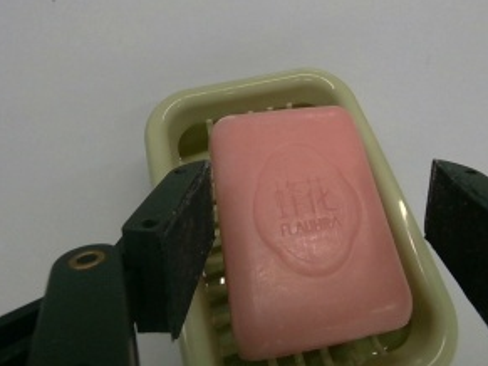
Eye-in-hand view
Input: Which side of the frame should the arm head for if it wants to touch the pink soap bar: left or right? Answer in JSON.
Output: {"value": "right"}
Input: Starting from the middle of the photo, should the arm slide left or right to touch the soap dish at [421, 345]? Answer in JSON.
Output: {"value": "right"}
